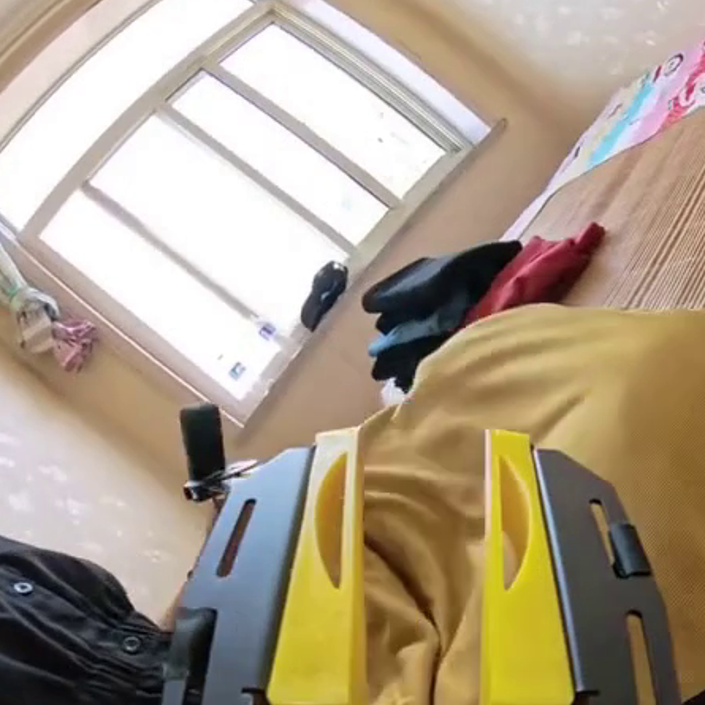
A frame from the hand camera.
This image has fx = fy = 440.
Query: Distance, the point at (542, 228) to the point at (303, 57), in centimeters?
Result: Around 204.0 centimeters
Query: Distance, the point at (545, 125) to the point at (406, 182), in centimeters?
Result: Around 86.8 centimeters
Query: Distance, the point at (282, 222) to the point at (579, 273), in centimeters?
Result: Around 188.5 centimeters
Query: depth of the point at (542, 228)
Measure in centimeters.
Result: Around 132.2 centimeters
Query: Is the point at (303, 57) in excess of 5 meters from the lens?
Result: No
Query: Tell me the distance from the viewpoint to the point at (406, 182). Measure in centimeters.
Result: Around 253.0 centimeters
